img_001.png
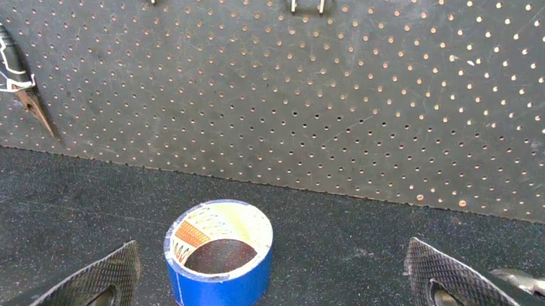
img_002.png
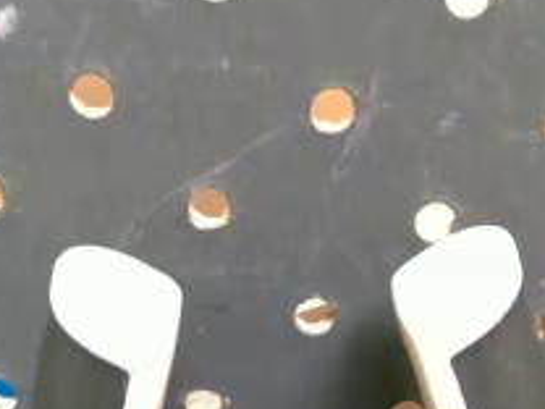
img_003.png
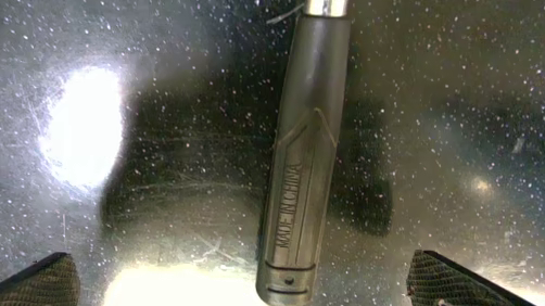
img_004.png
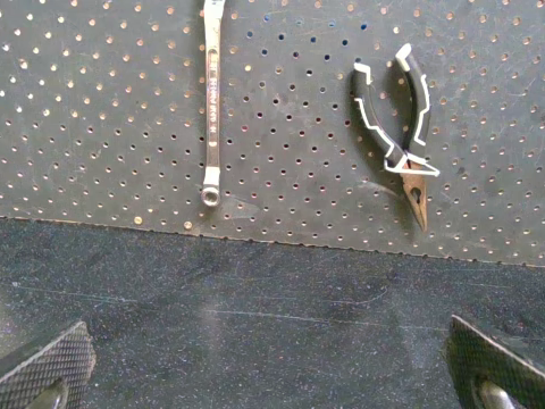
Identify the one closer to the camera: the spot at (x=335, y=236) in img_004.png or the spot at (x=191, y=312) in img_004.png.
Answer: The spot at (x=191, y=312) in img_004.png.
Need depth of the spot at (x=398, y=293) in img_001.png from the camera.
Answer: 25.5 centimeters.
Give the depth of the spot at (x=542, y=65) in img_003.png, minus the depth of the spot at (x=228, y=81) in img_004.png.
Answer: -21.5 centimeters.
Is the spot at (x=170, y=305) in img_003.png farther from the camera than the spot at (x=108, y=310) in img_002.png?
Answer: Yes.
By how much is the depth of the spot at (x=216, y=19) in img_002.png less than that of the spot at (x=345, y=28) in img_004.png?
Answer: 20.4 centimeters.
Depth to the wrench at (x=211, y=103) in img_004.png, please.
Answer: 31.6 centimeters.
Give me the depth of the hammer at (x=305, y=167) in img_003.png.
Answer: 9.3 centimeters.
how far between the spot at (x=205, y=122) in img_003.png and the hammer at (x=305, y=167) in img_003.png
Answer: 3.0 centimeters.
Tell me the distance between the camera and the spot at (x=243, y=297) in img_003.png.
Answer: 11.8 centimeters.
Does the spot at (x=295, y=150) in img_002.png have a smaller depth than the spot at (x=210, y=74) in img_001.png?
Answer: Yes.
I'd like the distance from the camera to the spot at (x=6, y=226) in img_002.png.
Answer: 9.6 centimeters.
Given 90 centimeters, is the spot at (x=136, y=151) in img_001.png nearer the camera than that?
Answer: Yes.
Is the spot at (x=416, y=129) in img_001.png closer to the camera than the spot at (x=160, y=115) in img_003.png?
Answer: No.
